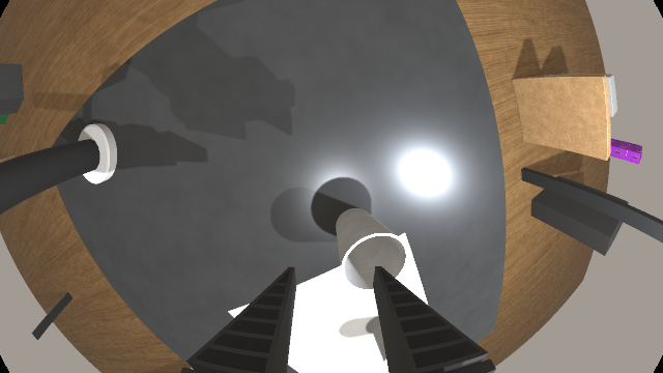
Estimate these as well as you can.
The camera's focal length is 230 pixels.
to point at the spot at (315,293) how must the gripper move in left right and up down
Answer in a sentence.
In its own frame, the gripper should go toward the spot at (315,293) by 2.4cm left and 18.3cm down.
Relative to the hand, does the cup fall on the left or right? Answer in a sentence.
In the photo, the cup is found to the right of the gripper.
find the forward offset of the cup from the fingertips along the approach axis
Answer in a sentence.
Moving straight along its axis, the tool tip reaches the level of the cup after 15.3cm.
